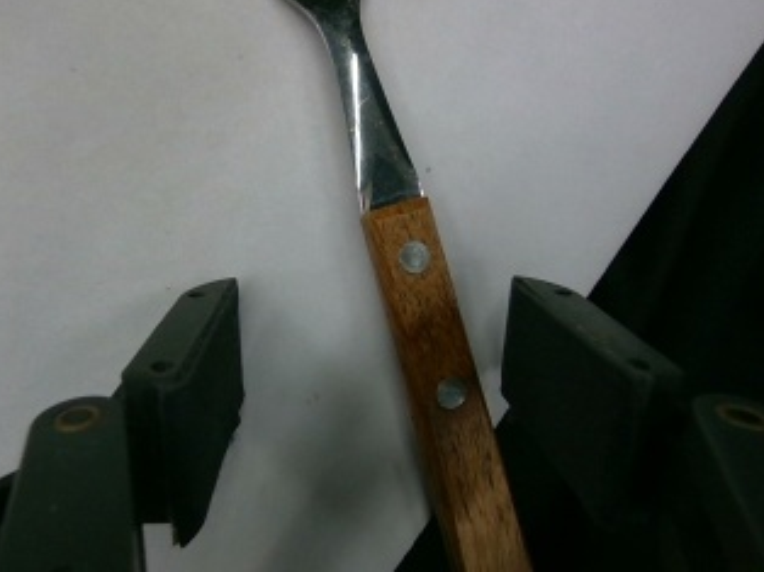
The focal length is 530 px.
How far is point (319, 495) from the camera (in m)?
0.108
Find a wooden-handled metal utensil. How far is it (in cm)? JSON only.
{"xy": [468, 492], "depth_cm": 10.0}
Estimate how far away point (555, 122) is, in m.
0.114
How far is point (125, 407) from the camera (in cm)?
6.5
